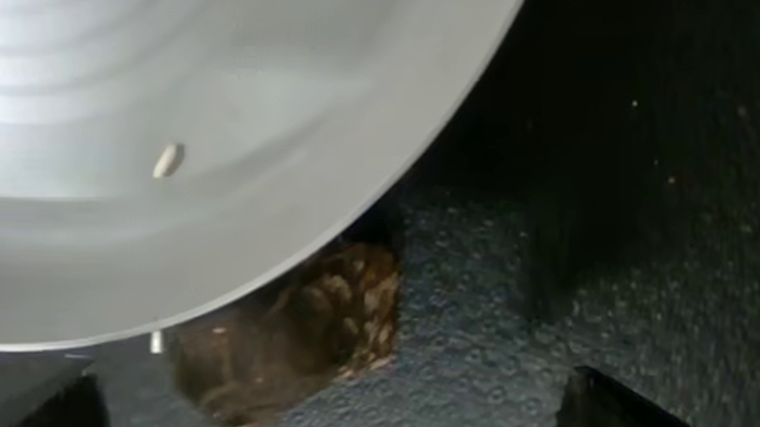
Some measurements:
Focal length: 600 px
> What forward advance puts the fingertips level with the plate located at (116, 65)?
35 mm.
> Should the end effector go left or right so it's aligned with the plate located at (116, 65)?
Left.
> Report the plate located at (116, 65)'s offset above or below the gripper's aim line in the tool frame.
Up by 44 mm.
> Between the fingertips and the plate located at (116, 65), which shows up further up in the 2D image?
The plate located at (116, 65).
